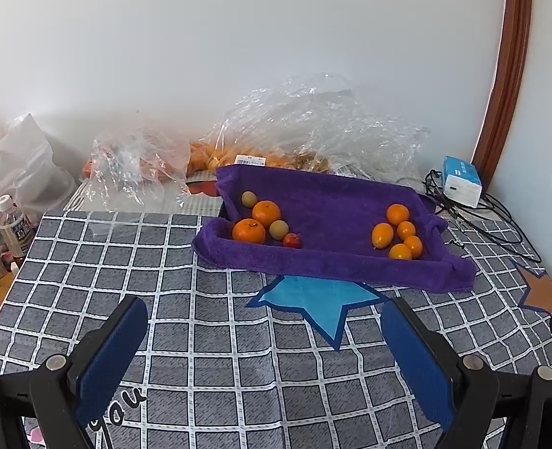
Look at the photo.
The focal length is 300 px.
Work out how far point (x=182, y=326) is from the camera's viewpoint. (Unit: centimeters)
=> 28.3 centimeters
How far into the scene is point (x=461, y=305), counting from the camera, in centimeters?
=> 34.0 centimeters
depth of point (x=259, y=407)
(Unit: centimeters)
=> 22.7 centimeters
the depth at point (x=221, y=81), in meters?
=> 0.538 meters
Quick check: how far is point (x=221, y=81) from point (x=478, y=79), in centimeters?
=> 63.5 centimeters
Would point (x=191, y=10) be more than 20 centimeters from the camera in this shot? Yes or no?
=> yes
